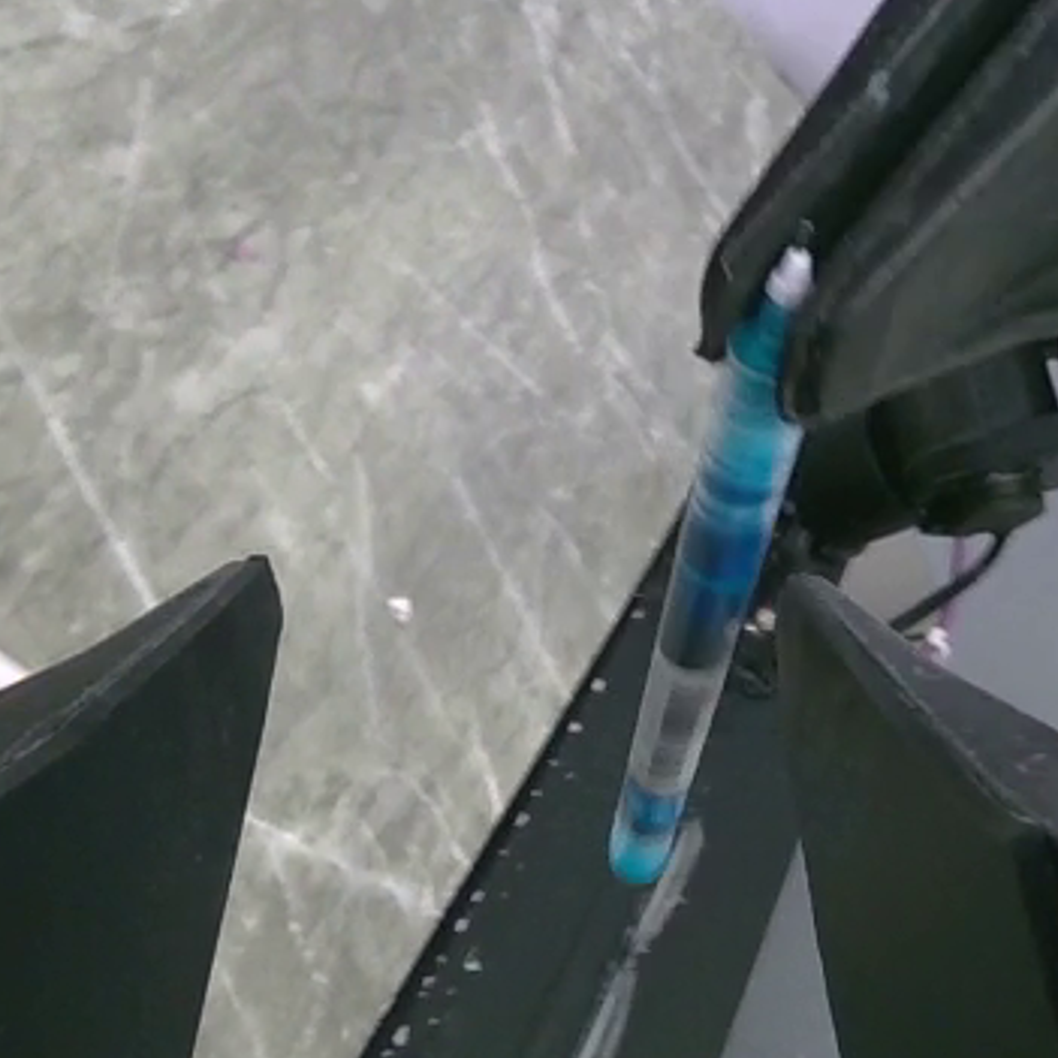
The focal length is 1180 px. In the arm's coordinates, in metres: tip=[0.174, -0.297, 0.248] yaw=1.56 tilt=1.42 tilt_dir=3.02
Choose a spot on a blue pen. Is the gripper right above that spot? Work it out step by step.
Blue pen: at (749, 450)
Spot straight below the gripper: (528, 596)
Gap right in the image ≈ 0.000 m
Gap up in the image ≈ 0.003 m
Image right, in the arm's axes = (cos(yaw), sin(yaw)) = (cos(1.56), sin(1.56)) = (0.011, 1.000)
Image up, in the arm's axes = (-sin(yaw), cos(yaw)) = (-1.000, 0.011)
Move = gap right · image right + gap up · image up = 0.000 · (0.011, 1.000) + 0.003 · (-1.000, 0.011) = (-0.003, 0.000) m
Goal = tip + move = (0.174, -0.297) + (-0.003, 0.000) = (0.171, -0.297) m
Distance to move = √((-0.003)² + 0.000²) = 0.003 m
Lined up (within 0.02 m)? 0.003 < 0.02, so yes
